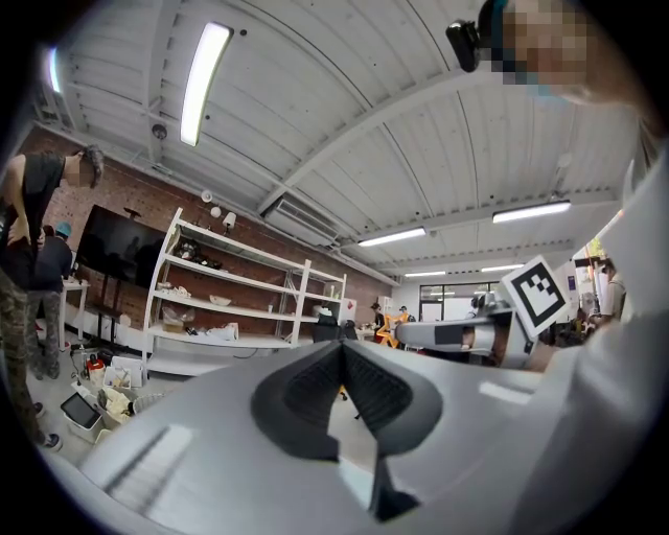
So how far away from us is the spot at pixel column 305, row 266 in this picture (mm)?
2549
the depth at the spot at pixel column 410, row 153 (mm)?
1376
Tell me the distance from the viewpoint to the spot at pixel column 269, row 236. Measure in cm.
277.9
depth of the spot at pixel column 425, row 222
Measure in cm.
236.2
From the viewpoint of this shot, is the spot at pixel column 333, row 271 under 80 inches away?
no
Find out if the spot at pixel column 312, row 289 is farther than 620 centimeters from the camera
no
